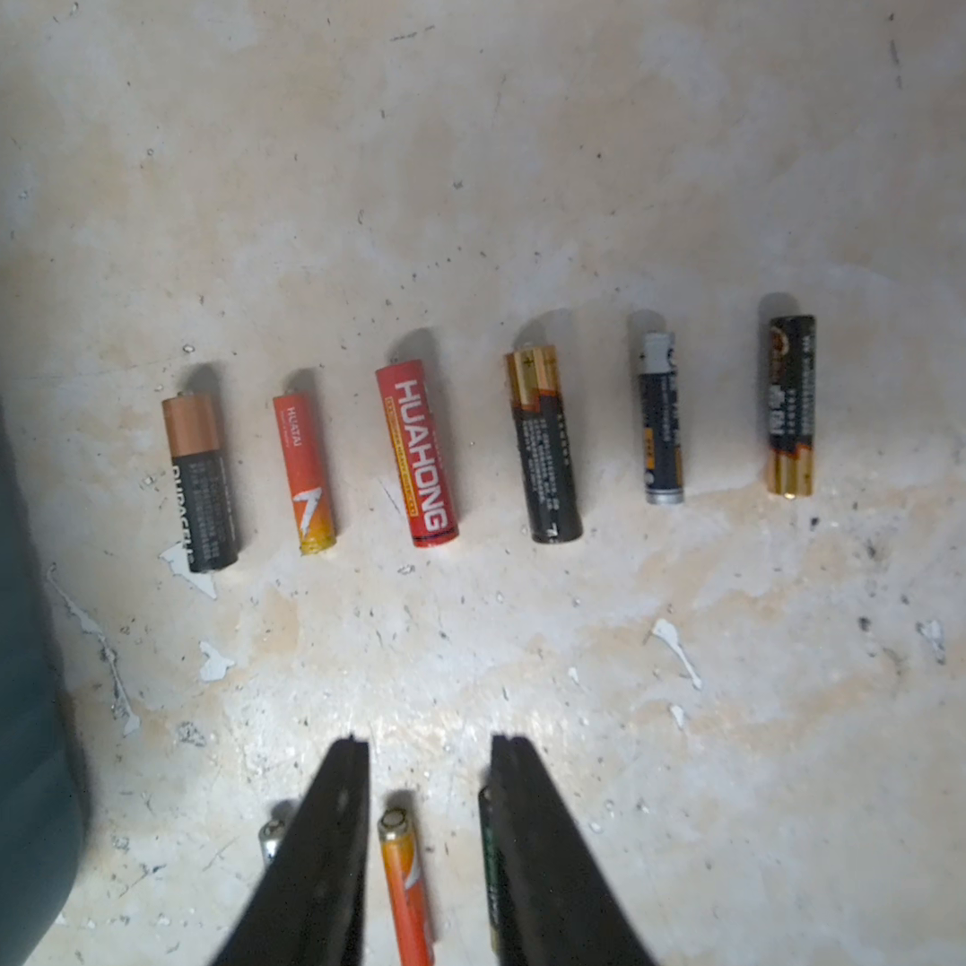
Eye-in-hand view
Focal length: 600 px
What is the two-direction offset between the gripper axis and the black battery at pixel (x=531, y=364)? Give it in centimeters. Use a full sentence. Answer: To aim the arm at the black battery at pixel (x=531, y=364), jog it 3cm right and 3cm up.
The orange battery at pixel (x=309, y=491) is on the left or the right of the end effector? Use a full sentence. Answer: In the photo, the orange battery at pixel (x=309, y=491) is found to the left of the gripper.
How far in the gripper's pointing direction does the black battery at pixel (x=531, y=364) lie beyond the fingertips? Give it in centimeters. Use a full sentence. Answer: Measured along the approach axis, the fingertips are short of the black battery at pixel (x=531, y=364) by 9cm.
How far forward along the tool axis does the orange battery at pixel (x=309, y=491) sit relative to the gripper's fingertips? Give it in centimeters. Use a full sentence. Answer: Ignoring sideways offset, the orange battery at pixel (x=309, y=491) is ahead of the fingertips along the tool axis by 8cm.
